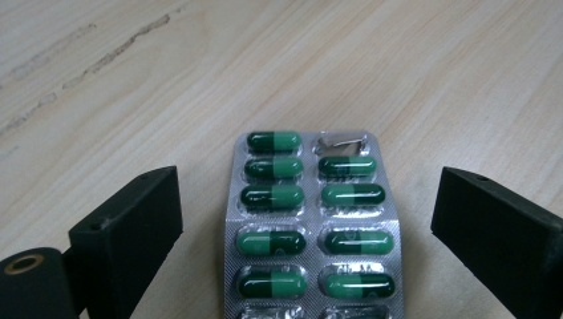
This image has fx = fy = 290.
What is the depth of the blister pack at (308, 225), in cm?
9.7
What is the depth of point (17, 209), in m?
0.11
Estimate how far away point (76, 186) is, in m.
0.11
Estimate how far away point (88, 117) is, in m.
0.13
